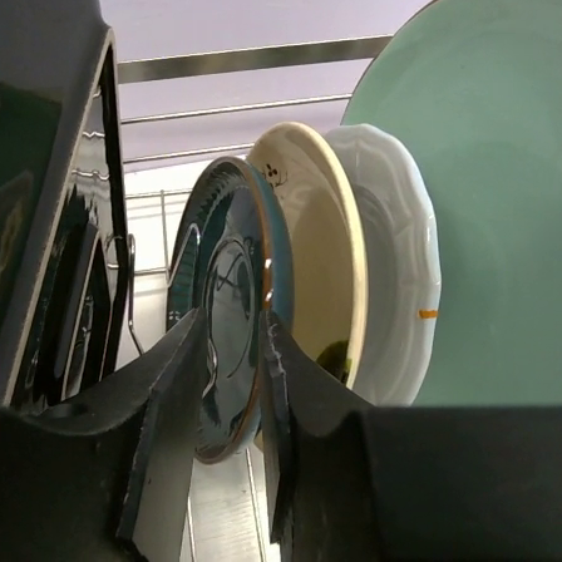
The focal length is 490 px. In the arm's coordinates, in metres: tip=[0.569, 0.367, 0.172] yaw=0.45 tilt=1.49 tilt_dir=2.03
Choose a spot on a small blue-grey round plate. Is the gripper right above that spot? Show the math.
Small blue-grey round plate: at (233, 267)
Spot straight below the gripper: (242, 385)
Offset right in the picture ≈ -0.004 m
Offset up in the picture ≈ 0.049 m
Picture right, in the arm's axes = (cos(yaw), sin(yaw)) = (cos(0.45), sin(0.45)) = (0.900, 0.435)
Picture up, in the arm's axes = (-sin(yaw), cos(yaw)) = (-0.435, 0.900)
Move = offset right * picture right + offset up * picture up = -0.004 * (0.900, 0.435) + 0.049 * (-0.435, 0.900) = (-0.025, 0.042) m
Target = tip + move = (0.569, 0.367) + (-0.025, 0.042) = (0.544, 0.409) m
Length of the move = sqrt((-0.025)^2 + 0.042^2) = 0.049 m
Lined up (within 0.02 m)? 0.049 >= 0.02, so no
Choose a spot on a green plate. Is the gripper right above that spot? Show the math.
Green plate: at (516, 85)
Spot straight below the gripper: (242, 385)
Offset right in the picture ≈ 0.102 m
Offset up in the picture ≈ 0.084 m
Picture right, in the arm's axes = (cos(yaw), sin(yaw)) = (cos(0.45), sin(0.45)) = (0.900, 0.435)
Picture up, in the arm's axes = (-sin(yaw), cos(yaw)) = (-0.435, 0.900)
Move = offset right * picture right + offset up * picture up = 0.102 * (0.900, 0.435) + 0.084 * (-0.435, 0.900) = (0.055, 0.120) m
Target = tip + move = (0.569, 0.367) + (0.055, 0.120) = (0.624, 0.487) m
Length of the move = sqrt(0.055^2 + 0.120^2) = 0.132 m
Lined up (within 0.02 m)? 0.132 >= 0.02, so no
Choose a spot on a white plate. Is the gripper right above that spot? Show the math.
White plate: at (395, 210)
Spot straight below the gripper: (242, 385)
Offset right in the picture ≈ 0.059 m
Offset up in the picture ≈ 0.050 m
Picture right, in the arm's axes = (cos(yaw), sin(yaw)) = (cos(0.45), sin(0.45)) = (0.900, 0.435)
Picture up, in the arm's axes = (-sin(yaw), cos(yaw)) = (-0.435, 0.900)
Move = offset right * picture right + offset up * picture up = 0.059 * (0.900, 0.435) + 0.050 * (-0.435, 0.900) = (0.031, 0.071) m
Target = tip + move = (0.569, 0.367) + (0.031, 0.071) = (0.600, 0.438) m
Length of the move = sqrt(0.031^2 + 0.071^2) = 0.077 m
Lined up (within 0.02 m)? 0.077 >= 0.02, so no
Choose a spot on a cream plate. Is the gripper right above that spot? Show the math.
Cream plate: at (295, 159)
Spot straight below the gripper: (242, 385)
Offset right in the picture ≈ 0.023 m
Offset up in the picture ≈ 0.088 m
Picture right, in the arm's axes = (cos(yaw), sin(yaw)) = (cos(0.45), sin(0.45)) = (0.900, 0.435)
Picture up, in the arm's axes = (-sin(yaw), cos(yaw)) = (-0.435, 0.900)
Move = offset right * picture right + offset up * picture up = 0.023 * (0.900, 0.435) + 0.088 * (-0.435, 0.900) = (-0.018, 0.089) m
Target = tip + move = (0.569, 0.367) + (-0.018, 0.089) = (0.551, 0.456) m
Length of the move = sqrt((-0.018)^2 + 0.089^2) = 0.091 m
Lined up (within 0.02 m)? 0.091 >= 0.02, so no
